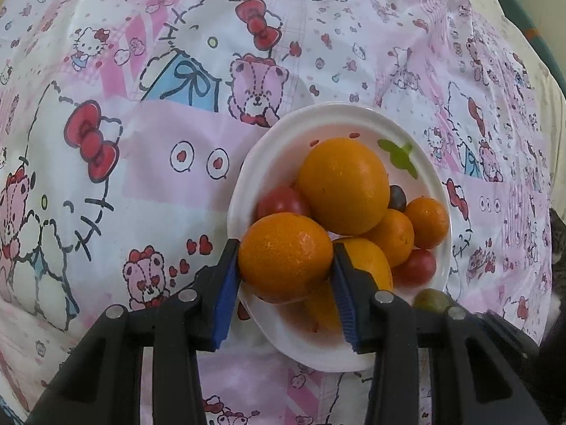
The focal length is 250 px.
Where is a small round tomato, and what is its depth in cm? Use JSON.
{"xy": [284, 197], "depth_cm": 14.0}
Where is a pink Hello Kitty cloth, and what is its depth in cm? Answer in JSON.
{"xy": [145, 51], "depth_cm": 13.7}
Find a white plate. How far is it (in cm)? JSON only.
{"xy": [273, 164], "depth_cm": 15.5}
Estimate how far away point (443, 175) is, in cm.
22.5
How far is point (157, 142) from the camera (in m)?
0.132
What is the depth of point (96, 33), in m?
0.112
